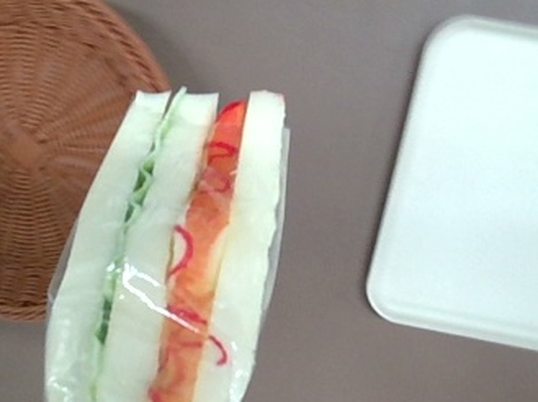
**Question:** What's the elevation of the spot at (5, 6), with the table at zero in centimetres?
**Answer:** 4

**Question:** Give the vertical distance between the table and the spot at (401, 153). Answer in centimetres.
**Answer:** 0

